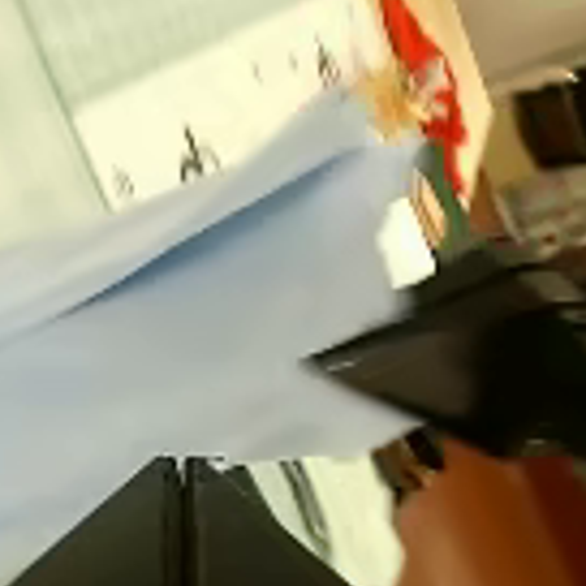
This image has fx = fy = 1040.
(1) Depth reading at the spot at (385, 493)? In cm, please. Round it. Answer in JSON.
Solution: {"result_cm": 109}
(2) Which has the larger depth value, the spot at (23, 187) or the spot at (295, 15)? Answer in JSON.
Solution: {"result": "spot at (295, 15)"}
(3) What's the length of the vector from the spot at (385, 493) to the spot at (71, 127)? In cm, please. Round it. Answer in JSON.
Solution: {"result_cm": 55}
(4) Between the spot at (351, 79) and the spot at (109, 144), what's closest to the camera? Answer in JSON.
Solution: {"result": "spot at (109, 144)"}
